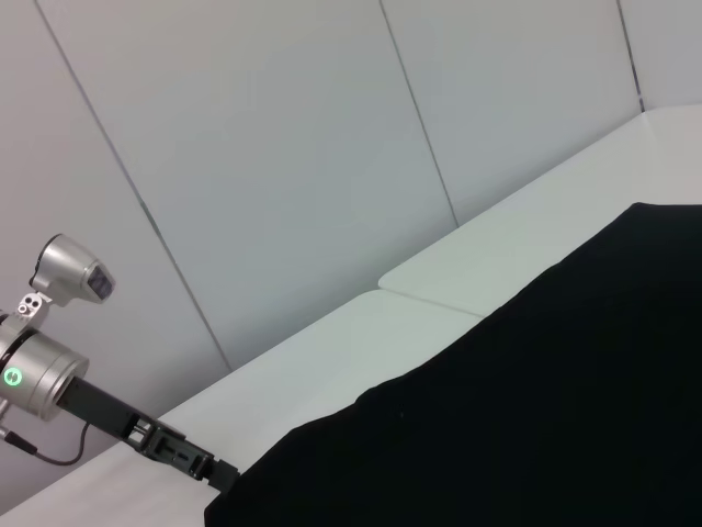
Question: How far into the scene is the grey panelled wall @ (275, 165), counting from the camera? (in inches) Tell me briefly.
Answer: From the viewpoint of this photo, the grey panelled wall @ (275, 165) is 33.6 in away.

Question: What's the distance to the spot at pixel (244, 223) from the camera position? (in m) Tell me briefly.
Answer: In this image, the depth of the spot at pixel (244, 223) is roughly 0.852 m.

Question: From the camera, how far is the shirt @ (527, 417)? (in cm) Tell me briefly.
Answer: The shirt @ (527, 417) lies at roughly 50.9 cm from the camera.

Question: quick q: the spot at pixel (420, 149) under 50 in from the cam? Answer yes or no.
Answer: yes

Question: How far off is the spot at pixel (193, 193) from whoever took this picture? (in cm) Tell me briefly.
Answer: In this image, the depth of the spot at pixel (193, 193) is roughly 81.8 cm.

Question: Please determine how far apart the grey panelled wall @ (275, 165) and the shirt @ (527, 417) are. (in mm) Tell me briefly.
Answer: From the grey panelled wall @ (275, 165) to the shirt @ (527, 417) it is 484 mm.

